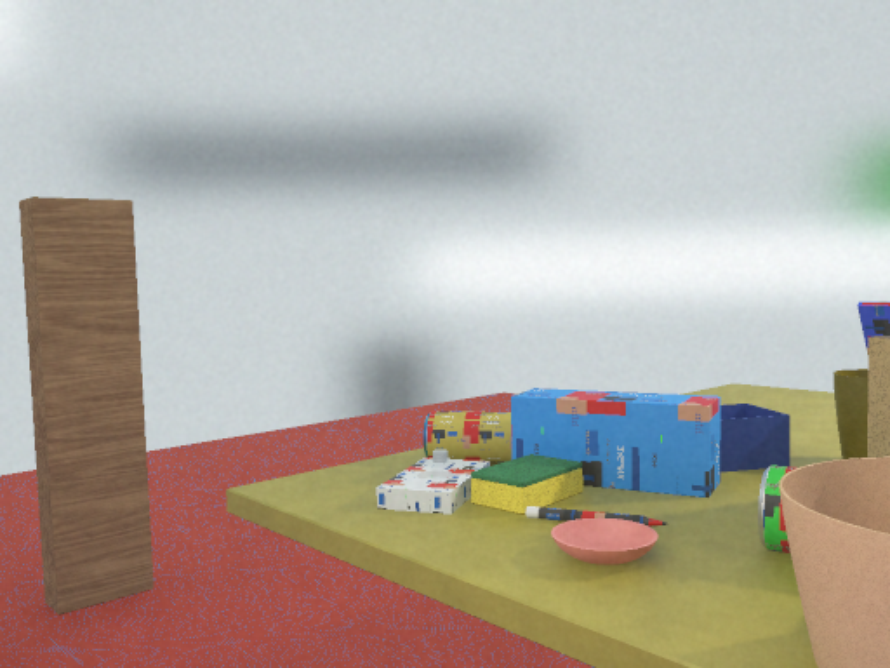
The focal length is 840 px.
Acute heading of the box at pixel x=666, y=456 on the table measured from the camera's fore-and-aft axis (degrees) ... 62°
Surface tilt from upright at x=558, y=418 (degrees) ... 0°
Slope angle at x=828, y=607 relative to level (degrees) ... 78°
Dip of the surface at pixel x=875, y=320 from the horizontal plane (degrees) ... 55°
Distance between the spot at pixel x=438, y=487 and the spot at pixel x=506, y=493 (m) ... 0.073 m
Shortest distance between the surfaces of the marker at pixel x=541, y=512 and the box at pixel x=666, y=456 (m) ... 0.123 m
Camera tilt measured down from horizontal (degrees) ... 4°
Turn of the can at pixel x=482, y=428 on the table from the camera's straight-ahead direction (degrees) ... 78°
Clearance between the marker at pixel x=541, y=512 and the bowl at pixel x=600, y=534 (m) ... 0.043 m
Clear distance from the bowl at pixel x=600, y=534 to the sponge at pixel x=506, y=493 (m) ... 0.096 m
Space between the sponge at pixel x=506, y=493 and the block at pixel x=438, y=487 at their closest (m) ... 0.008 m
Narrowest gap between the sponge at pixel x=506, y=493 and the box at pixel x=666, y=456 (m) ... 0.010 m
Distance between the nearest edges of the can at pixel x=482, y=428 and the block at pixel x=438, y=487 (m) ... 0.051 m
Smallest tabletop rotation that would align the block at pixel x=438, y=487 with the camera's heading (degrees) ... 19°
